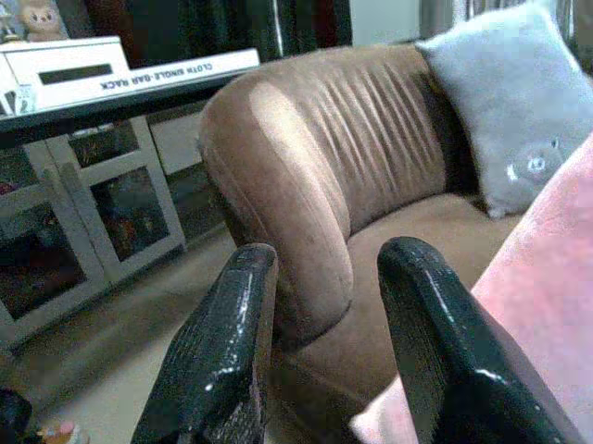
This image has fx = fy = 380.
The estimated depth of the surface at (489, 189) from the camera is 28 in.
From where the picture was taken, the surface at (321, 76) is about 30 in away.
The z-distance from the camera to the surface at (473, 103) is 29 in.
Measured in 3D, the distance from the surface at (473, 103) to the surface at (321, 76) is 12 in.
